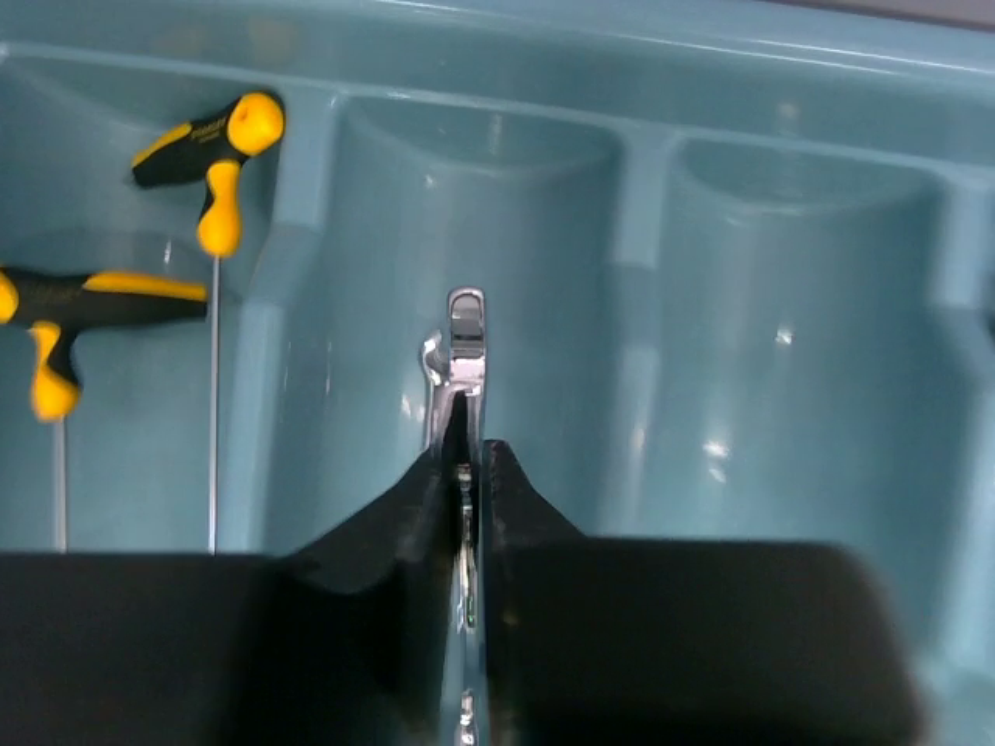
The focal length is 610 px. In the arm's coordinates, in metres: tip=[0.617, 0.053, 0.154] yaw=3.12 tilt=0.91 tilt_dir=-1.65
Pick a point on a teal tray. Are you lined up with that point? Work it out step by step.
Teal tray: at (636, 235)
Going straight down, the gripper lands at: (469, 451)
Gap right in the image ≈ 0.059 m
Gap up in the image ≈ 0.069 m
Image right, in the arm's axes = (cos(yaw), sin(yaw)) = (cos(3.12), sin(3.12)) = (-1.000, 0.022)
Image up, in the arm's axes = (-sin(yaw), cos(yaw)) = (-0.022, -1.000)
Move = gap right · image right + gap up · image up = 0.059 · (-1.000, 0.022) + 0.069 · (-0.022, -1.000) = (-0.061, -0.068) m
Target = tip + move = (0.617, 0.053) + (-0.061, -0.068) = (0.556, -0.015) m
Length of the move = √((-0.061)² + (-0.068)²) = 0.091 m
Lined up (within 0.02 m)? 0.091 ≥ 0.02, so no
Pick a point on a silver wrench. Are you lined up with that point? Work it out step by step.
Silver wrench: at (465, 336)
Going straight down, the gripper lands at: (469, 451)
Gap right in the image ≈ -0.003 m
Gap up in the image ≈ 0.025 m
Image right, in the arm's axes = (cos(yaw), sin(yaw)) = (cos(3.12), sin(3.12)) = (-1.000, 0.022)
Image up, in the arm's axes = (-sin(yaw), cos(yaw)) = (-0.022, -1.000)
Move = gap right · image right + gap up · image up = -0.003 · (-1.000, 0.022) + 0.025 · (-0.022, -1.000) = (0.002, -0.025) m
Target = tip + move = (0.617, 0.053) + (0.002, -0.025) = (0.619, 0.028) m
Length of the move = √(0.002² + (-0.025)²) = 0.025 m
Lined up (within 0.02 m)? 0.025 ≥ 0.02, so no
